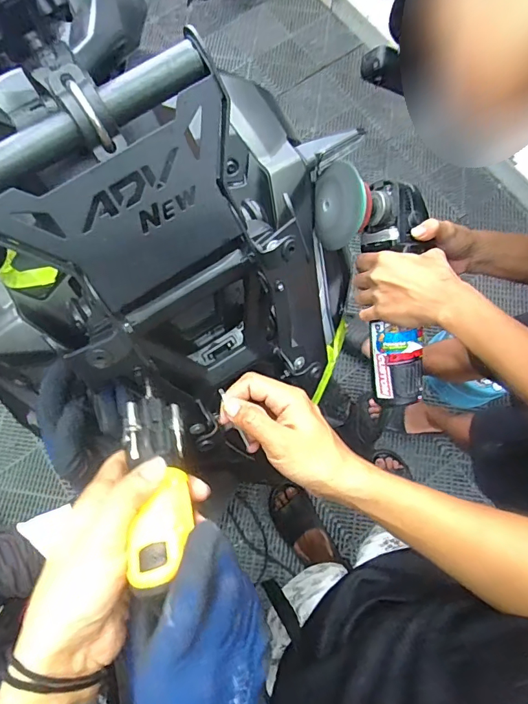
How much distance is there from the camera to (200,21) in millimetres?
1803

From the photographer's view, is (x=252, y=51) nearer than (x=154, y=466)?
No

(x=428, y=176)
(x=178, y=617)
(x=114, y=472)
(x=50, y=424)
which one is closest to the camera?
(x=178, y=617)

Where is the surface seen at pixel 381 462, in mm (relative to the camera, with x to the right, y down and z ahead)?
(353, 331, 1342)

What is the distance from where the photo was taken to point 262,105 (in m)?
0.505

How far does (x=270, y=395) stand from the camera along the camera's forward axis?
0.370 m

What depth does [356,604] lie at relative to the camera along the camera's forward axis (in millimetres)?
500

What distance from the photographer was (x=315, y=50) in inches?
69.64

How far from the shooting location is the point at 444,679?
28.2 cm

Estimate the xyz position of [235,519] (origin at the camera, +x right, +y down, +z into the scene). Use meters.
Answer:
(-0.084, 0.492, 1.308)

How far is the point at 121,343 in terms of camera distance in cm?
31.3

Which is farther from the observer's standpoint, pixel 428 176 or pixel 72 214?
pixel 428 176

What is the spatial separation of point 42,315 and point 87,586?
31.3 centimetres

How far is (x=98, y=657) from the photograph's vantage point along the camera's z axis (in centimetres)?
26.4

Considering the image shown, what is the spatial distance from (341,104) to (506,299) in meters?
1.298

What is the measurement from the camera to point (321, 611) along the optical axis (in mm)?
532

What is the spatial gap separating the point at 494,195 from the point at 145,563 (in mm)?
1694

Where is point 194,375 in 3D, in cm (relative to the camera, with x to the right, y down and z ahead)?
(-6.8, 2.3, 43.8)

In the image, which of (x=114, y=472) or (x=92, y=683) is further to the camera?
(x=114, y=472)

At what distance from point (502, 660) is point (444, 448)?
1.175 meters

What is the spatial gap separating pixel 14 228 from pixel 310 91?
1721 mm

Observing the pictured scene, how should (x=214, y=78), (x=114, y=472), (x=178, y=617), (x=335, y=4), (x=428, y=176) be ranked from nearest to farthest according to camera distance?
(x=178, y=617), (x=214, y=78), (x=114, y=472), (x=428, y=176), (x=335, y=4)

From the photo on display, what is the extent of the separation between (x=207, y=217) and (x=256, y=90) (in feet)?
0.954
